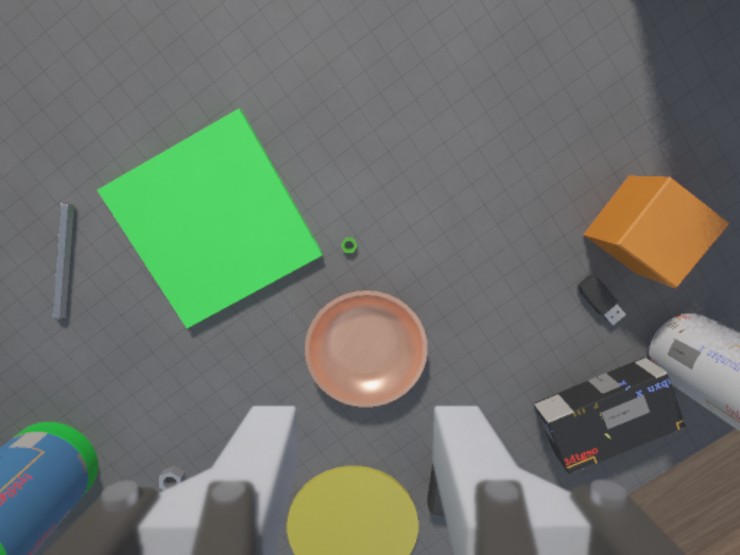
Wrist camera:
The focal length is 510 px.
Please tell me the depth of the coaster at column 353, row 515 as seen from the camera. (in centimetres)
Maybe 39.4 centimetres.
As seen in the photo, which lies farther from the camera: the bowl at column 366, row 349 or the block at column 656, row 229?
I'd go with the bowl.
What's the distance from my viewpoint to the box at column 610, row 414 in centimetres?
Roughly 35.3 centimetres.
